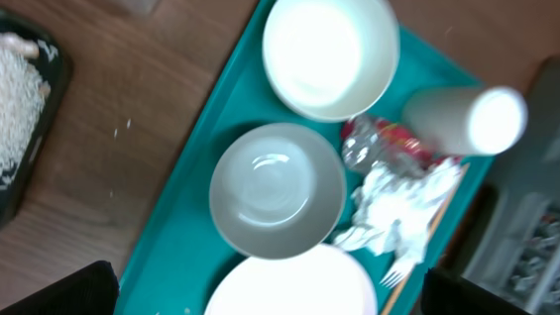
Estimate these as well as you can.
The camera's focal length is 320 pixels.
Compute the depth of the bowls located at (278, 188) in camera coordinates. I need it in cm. Close to 32 centimeters.
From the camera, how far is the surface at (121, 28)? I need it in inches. About 11 inches from the camera.
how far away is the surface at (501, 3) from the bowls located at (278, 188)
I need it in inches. Looks like 13 inches.
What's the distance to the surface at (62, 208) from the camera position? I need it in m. Approximately 0.28 meters.
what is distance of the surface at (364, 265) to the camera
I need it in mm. I'd estimate 361 millimeters.
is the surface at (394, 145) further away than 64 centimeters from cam no
